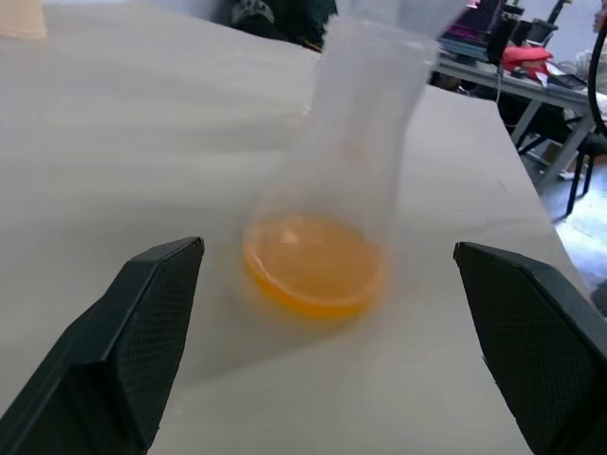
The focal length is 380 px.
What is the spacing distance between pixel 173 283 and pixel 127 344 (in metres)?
0.02

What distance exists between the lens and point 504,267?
0.08 metres

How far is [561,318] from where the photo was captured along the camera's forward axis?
2.48 inches

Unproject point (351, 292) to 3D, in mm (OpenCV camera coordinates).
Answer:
(25, 33, 195)

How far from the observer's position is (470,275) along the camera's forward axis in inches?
3.81

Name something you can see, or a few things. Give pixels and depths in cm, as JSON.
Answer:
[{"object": "orange liquid", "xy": [313, 271], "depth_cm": 20.1}]

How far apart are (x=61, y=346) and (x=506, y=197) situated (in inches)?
15.59

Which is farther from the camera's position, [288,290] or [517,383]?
[288,290]

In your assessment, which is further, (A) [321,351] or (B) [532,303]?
(A) [321,351]

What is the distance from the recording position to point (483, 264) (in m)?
0.09

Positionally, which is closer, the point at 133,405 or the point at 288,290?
the point at 133,405

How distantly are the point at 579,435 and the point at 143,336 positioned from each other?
0.07 meters

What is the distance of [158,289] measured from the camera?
71 millimetres

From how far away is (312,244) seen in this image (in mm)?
219

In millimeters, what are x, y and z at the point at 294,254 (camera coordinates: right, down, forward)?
(-5, 14, 209)

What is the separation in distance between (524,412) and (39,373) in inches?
3.36

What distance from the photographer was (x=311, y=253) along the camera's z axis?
0.21 metres

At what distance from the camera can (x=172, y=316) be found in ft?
0.26
